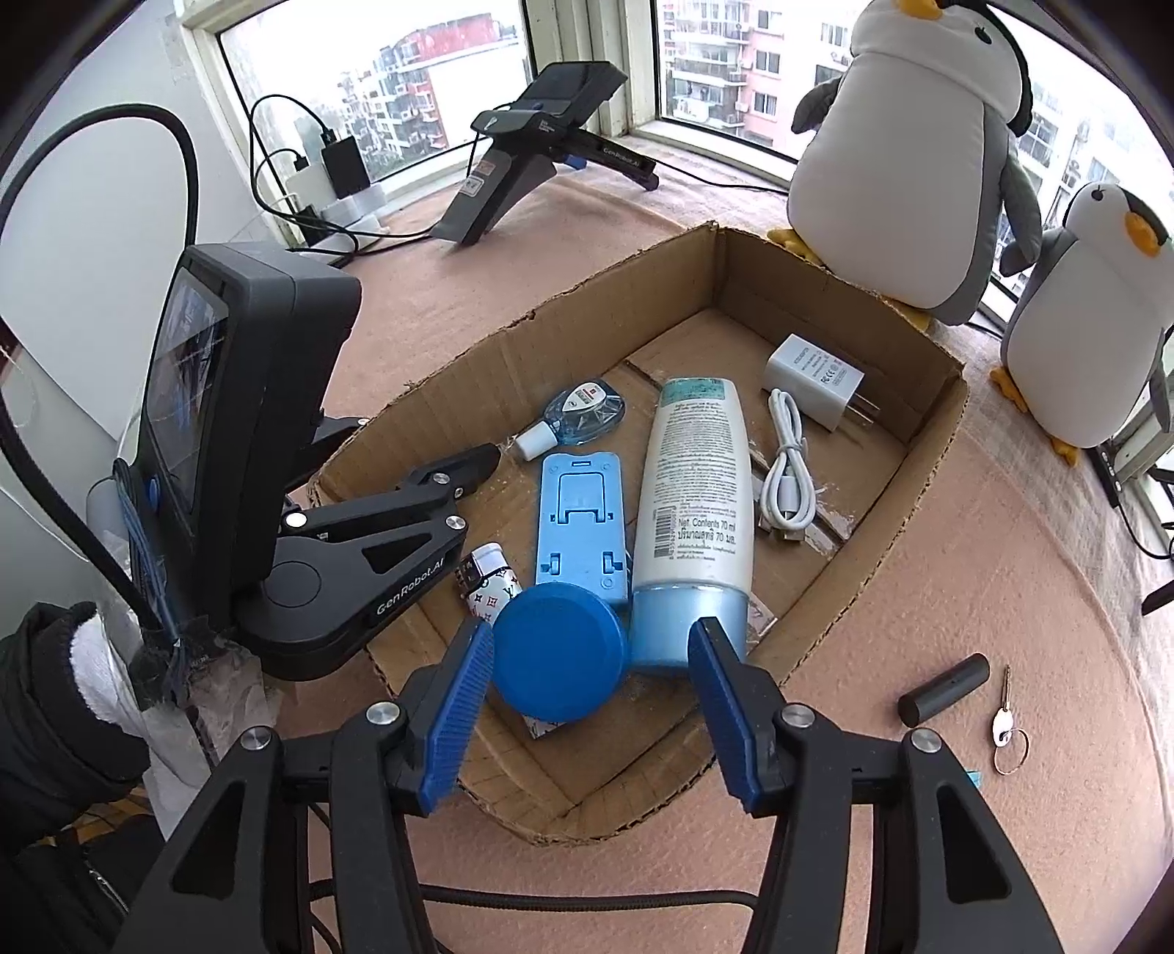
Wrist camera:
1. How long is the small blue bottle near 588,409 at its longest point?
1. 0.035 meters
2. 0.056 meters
2.
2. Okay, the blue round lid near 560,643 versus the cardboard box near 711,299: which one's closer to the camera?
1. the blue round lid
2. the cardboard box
1.
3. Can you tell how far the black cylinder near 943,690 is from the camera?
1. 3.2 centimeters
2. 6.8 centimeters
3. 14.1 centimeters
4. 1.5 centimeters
3.
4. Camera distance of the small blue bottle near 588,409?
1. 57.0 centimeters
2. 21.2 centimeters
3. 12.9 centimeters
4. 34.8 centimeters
2.
